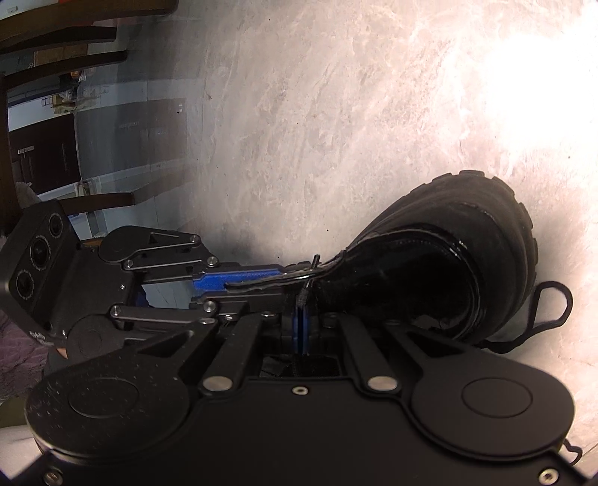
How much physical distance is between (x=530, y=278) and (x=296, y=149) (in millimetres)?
191

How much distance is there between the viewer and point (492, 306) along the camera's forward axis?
0.09 metres

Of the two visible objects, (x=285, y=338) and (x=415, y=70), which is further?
(x=415, y=70)

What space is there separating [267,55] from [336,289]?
209mm

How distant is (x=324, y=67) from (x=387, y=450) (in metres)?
0.21

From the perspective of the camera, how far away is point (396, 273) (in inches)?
4.12

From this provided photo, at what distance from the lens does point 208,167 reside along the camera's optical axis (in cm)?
33.0

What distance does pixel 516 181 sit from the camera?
0.12 m

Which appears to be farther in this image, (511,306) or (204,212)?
(204,212)

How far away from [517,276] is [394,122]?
0.383 ft

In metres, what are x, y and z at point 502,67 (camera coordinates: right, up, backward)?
(0.109, 0.093, -0.097)

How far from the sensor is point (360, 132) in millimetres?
177

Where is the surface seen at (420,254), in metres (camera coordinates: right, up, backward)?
(0.045, -0.004, -0.098)

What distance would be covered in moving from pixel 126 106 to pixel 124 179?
0.24m

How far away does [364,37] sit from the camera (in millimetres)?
146

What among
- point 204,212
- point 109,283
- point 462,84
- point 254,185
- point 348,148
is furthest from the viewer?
point 204,212

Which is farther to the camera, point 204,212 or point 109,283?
point 204,212

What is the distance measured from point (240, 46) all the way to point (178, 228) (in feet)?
1.09

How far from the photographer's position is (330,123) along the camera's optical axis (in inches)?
7.47

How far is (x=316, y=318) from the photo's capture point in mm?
106

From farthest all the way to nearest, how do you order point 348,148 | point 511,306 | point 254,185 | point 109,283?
point 254,185, point 348,148, point 109,283, point 511,306

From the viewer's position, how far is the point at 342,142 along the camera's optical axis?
189mm

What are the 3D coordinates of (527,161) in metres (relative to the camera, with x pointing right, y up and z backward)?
(0.122, 0.043, -0.108)
